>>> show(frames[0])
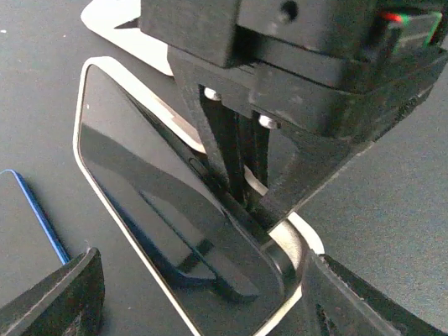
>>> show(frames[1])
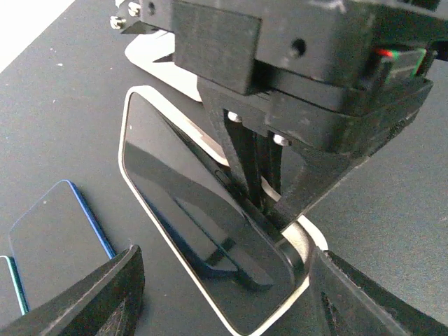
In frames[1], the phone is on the left.
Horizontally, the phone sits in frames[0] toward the left.
